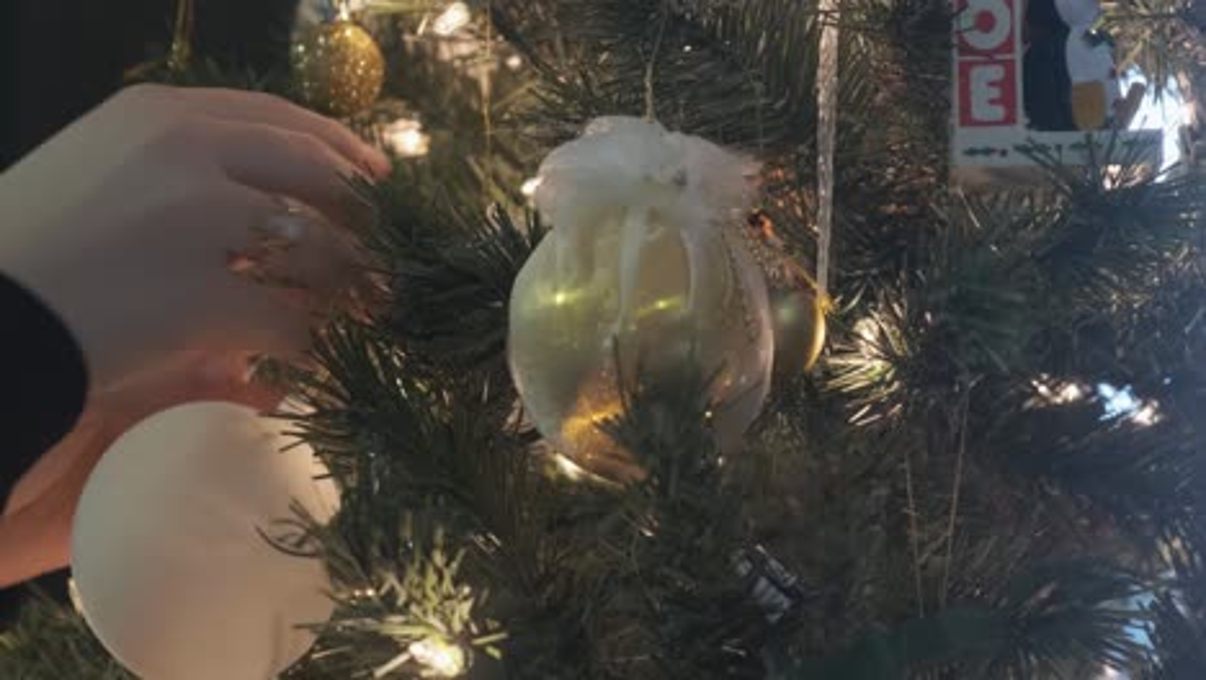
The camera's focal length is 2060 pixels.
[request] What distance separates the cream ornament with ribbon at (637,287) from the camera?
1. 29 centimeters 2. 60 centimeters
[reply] 2. 60 centimeters
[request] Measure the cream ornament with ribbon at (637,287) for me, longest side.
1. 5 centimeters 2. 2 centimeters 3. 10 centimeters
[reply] 3. 10 centimeters
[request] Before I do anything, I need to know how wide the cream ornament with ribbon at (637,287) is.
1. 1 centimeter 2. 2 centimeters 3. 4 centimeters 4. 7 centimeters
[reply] 4. 7 centimeters
